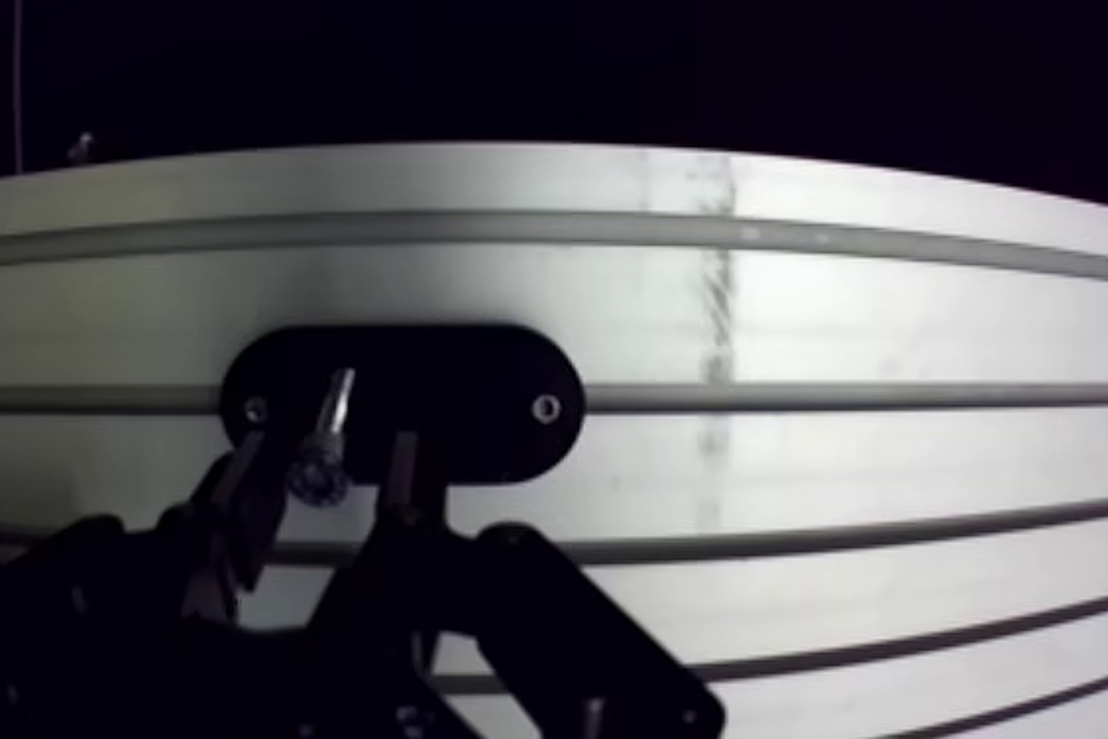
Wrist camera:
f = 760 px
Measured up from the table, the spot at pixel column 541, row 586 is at 10.9 centimetres.
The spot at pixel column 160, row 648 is 13.1 centimetres above the table.
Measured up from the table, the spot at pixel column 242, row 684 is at 13.8 centimetres.
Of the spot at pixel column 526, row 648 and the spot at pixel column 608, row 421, the spot at pixel column 526, row 648 is higher.
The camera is 21.5 centimetres above the table.
